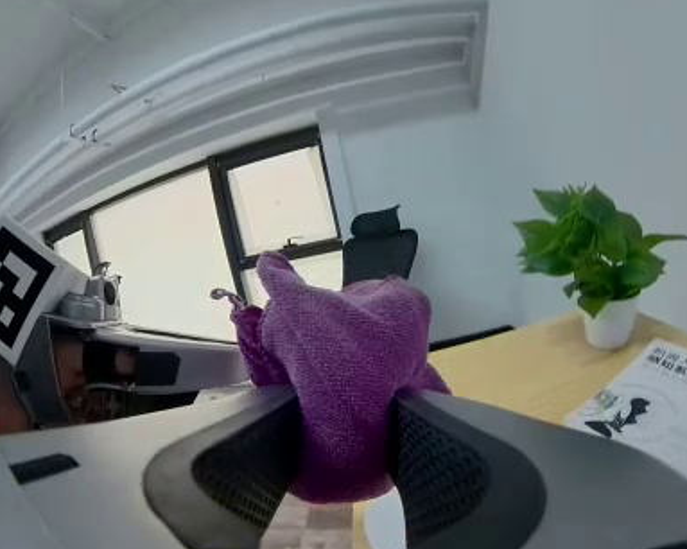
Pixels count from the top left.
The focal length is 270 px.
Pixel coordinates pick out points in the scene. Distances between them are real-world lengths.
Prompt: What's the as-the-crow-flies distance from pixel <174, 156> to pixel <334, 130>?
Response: About 1.3 metres.

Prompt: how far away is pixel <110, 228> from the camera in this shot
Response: About 2.3 metres.

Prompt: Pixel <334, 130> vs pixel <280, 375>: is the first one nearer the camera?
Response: No.

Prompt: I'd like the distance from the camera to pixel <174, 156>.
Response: About 1.8 metres.

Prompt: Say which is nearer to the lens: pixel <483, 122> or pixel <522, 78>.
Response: Pixel <522, 78>.

